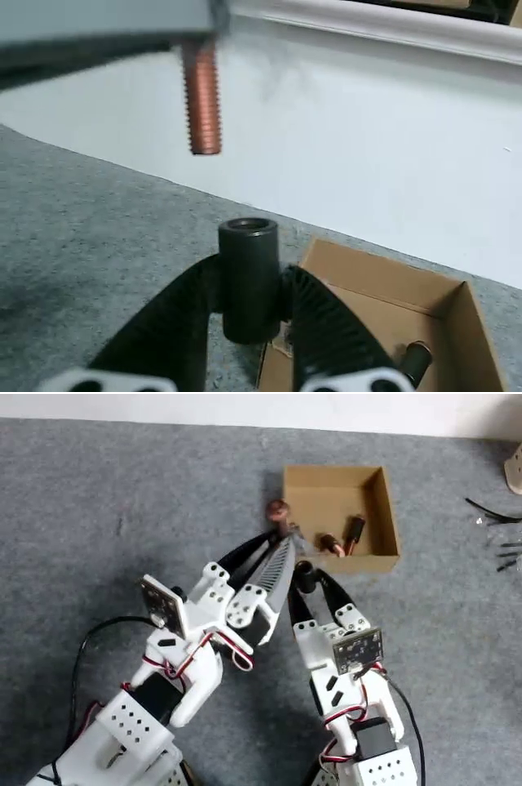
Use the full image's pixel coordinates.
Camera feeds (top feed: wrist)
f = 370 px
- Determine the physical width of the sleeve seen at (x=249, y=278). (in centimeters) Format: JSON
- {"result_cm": 2.0}
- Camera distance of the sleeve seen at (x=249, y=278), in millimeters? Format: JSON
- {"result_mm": 116}
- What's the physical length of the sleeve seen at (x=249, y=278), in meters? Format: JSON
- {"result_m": 0.041}
